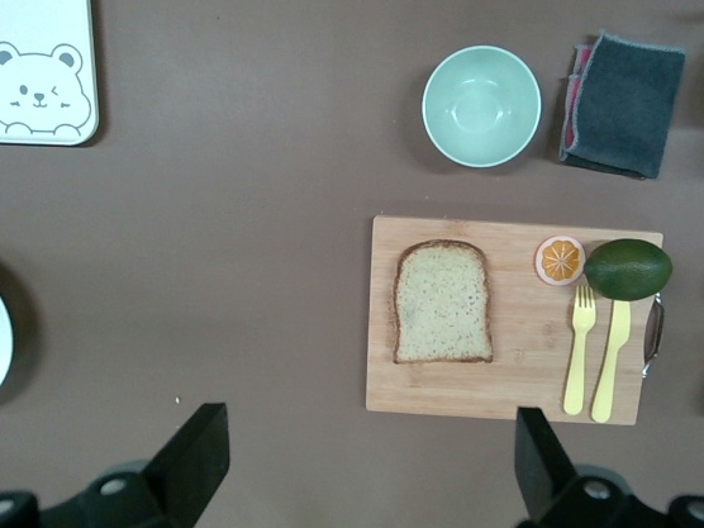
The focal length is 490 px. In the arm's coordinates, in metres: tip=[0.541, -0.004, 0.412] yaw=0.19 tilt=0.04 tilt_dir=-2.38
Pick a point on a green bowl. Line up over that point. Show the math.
Green bowl: pixel (483, 93)
Where the gripper would land: (408, 243)
Offset right in the image ≈ 0.083 m
Offset up in the image ≈ 0.165 m
Image right, in the arm's axes = (cos(yaw), sin(yaw)) = (cos(0.19), sin(0.19)) = (0.982, 0.189)
Image up, in the arm's axes = (-sin(yaw), cos(yaw)) = (-0.189, 0.982)
Move = offset right × image right + offset up × image up = 0.083 × (0.982, 0.189) + 0.165 × (-0.189, 0.982) = (0.050, 0.178) m
Target = tip + move = (0.541, -0.004) + (0.050, 0.178) = (0.591, 0.174) m
Length of the move = √(0.050² + 0.178²) = 0.185 m
Lined up before the move (within 0.02 m)? 0.185 ≥ 0.02, so no
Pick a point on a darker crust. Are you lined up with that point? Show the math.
Darker crust: pixel (446, 243)
Where the gripper would land: (408, 243)
Offset right in the image ≈ 0.044 m
Offset up in the image ≈ 0.000 m
Image right, in the arm's axes = (cos(yaw), sin(yaw)) = (cos(0.19), sin(0.19)) = (0.982, 0.189)
Image up, in the arm's axes = (-sin(yaw), cos(yaw)) = (-0.189, 0.982)
Move = offset right × image right + offset up × image up = 0.044 × (0.982, 0.189) + 0.000 × (-0.189, 0.982) = (0.043, 0.008) m
Target = tip + move = (0.541, -0.004) + (0.043, 0.008) = (0.584, 0.004) m
Length of the move = √(0.043² + 0.008²) = 0.044 m
Lined up (within 0.02 m)? 0.044 ≥ 0.02, so no
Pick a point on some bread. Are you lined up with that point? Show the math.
Bread: pixel (440, 282)
Where the gripper would land: (408, 243)
Offset right in the image ≈ 0.036 m
Offset up in the image ≈ -0.046 m
Image right, in the arm's axes = (cos(yaw), sin(yaw)) = (cos(0.19), sin(0.19)) = (0.982, 0.189)
Image up, in the arm's axes = (-sin(yaw), cos(yaw)) = (-0.189, 0.982)
Move = offset right × image right + offset up × image up = 0.036 × (0.982, 0.189) + (-0.046) × (-0.189, 0.982) = (0.044, -0.038) m
Target = tip + move = (0.541, -0.004) + (0.044, -0.038) = (0.585, -0.042) m
Length of the move = √(0.044² + (-0.038)²) = 0.058 m
Lined up (within 0.02 m)? 0.058 ≥ 0.02, so no
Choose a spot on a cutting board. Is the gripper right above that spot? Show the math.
Cutting board: pixel (529, 310)
Where the gripper would land: (408, 243)
Offset right in the image ≈ 0.141 m
Offset up in the image ≈ -0.080 m
Image right, in the arm's axes = (cos(yaw), sin(yaw)) = (cos(0.19), sin(0.19)) = (0.982, 0.189)
Image up, in the arm's axes = (-sin(yaw), cos(yaw)) = (-0.189, 0.982)
Move = offset right × image right + offset up × image up = 0.141 × (0.982, 0.189) + (-0.080) × (-0.189, 0.982) = (0.154, -0.052) m
Target = tip + move = (0.541, -0.004) + (0.154, -0.052) = (0.695, -0.056) m
Length of the move = √(0.154² + (-0.052)²) = 0.163 m
Lined up (within 0.02 m)? 0.163 ≥ 0.02, so no
